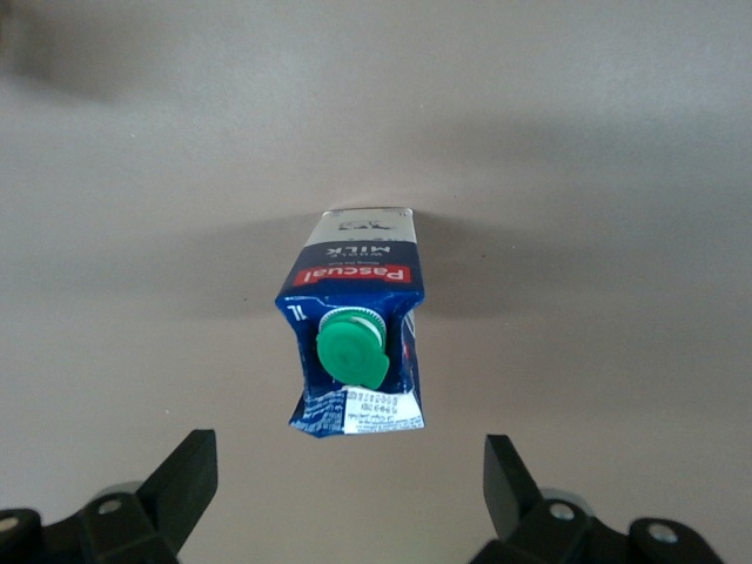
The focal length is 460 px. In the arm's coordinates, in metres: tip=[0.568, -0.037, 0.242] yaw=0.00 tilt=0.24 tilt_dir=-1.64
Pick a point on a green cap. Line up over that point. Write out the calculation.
Green cap: pixel (350, 341)
Going straight down, the gripper lands at: (358, 387)
Offset right in the picture ≈ -0.002 m
Offset up in the picture ≈ 0.025 m
Picture right, in the arm's axes = (cos(yaw), sin(yaw)) = (cos(0.00), sin(0.00)) = (1.000, 0.000)
Picture up, in the arm's axes = (-sin(yaw), cos(yaw)) = (0.000, 1.000)
Move = offset right × picture right + offset up × picture up = -0.002 × (1.000, 0.000) + 0.025 × (0.000, 1.000) = (-0.002, 0.025) m
New position = tip + move = (0.568, -0.037) + (-0.002, 0.025) = (0.566, -0.012) m
Distance to move = √((-0.002)² + 0.025²) = 0.025 m
Lined up already (within 0.02 m)? 0.025 ≥ 0.02, so no
